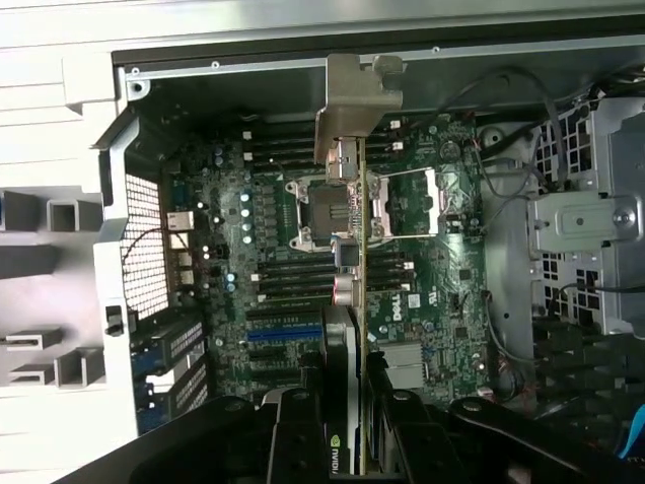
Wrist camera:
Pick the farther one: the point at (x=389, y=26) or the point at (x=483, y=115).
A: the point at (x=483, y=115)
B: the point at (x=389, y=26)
A
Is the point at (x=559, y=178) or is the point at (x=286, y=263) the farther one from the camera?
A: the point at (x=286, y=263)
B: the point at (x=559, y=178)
A
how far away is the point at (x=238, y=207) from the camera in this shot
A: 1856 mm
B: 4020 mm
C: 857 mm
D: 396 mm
D
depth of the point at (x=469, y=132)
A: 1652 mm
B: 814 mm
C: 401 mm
C
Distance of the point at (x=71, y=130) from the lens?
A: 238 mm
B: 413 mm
B
